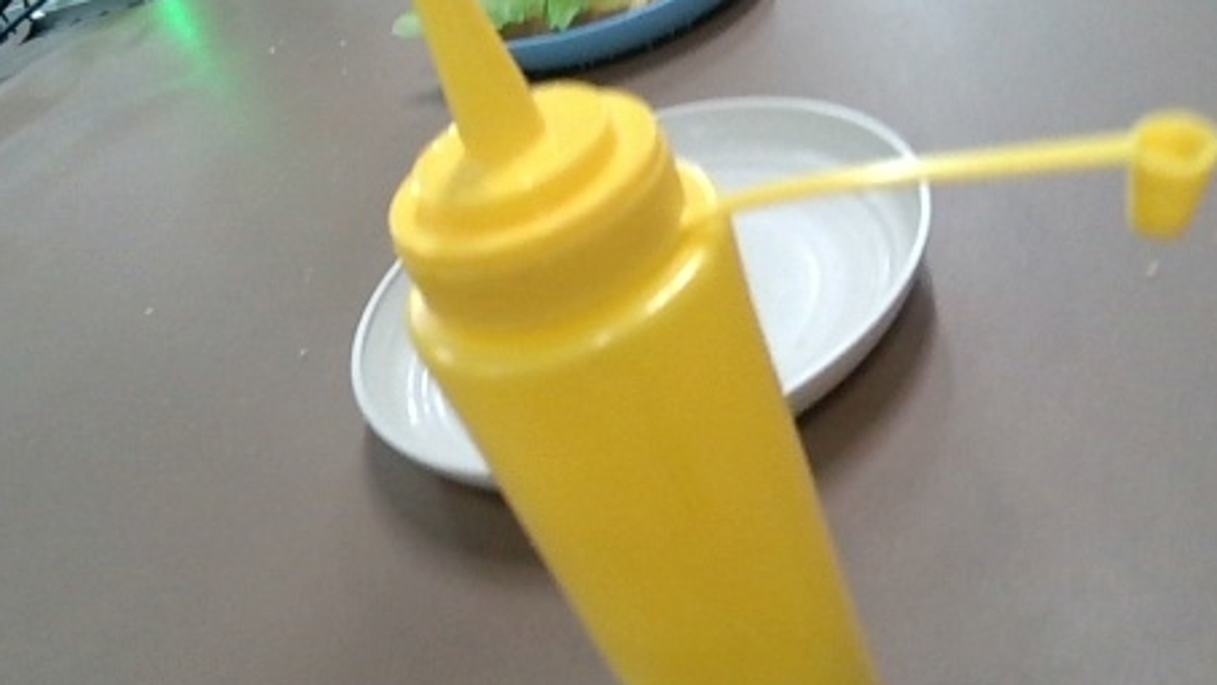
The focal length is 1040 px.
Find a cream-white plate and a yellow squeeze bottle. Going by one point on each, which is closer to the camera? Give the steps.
Cream-white plate: pixel (828, 261), depth ≈ 34.0 cm
Yellow squeeze bottle: pixel (584, 326), depth ≈ 12.4 cm
Compare the depths: 12.4 < 34.0
Closer: yellow squeeze bottle
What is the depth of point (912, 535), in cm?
25.6
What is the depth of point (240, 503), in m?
0.350
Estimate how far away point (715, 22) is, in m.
0.543
